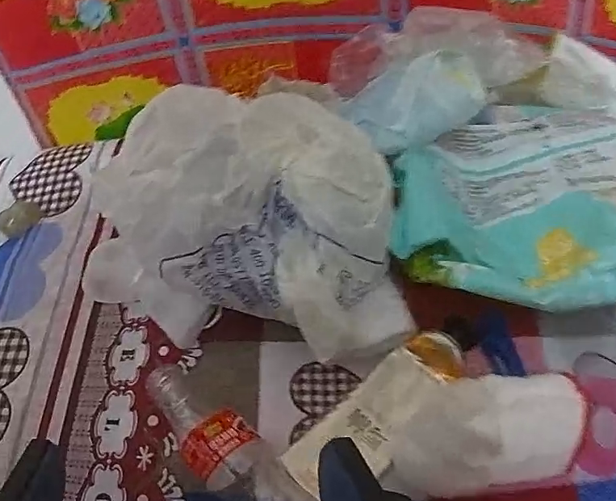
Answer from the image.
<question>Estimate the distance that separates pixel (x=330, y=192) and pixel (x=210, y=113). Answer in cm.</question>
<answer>Just about 7.1 cm.</answer>
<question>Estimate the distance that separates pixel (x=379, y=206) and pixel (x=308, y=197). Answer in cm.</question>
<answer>Just about 3.2 cm.</answer>
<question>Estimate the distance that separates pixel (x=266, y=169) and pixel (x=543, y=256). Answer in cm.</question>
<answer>Just about 13.7 cm.</answer>
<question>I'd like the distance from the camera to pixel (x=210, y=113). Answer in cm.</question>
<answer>Around 23.7 cm.</answer>
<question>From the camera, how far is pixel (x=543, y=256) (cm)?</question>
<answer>Pixel (x=543, y=256) sits about 21.7 cm away.</answer>
